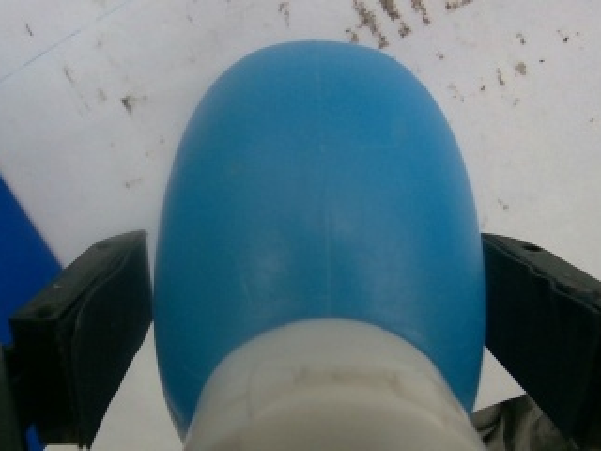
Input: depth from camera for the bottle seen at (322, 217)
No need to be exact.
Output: About 72 mm
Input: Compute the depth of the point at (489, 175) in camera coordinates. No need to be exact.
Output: About 221 mm
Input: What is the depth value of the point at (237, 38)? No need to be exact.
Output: About 196 mm
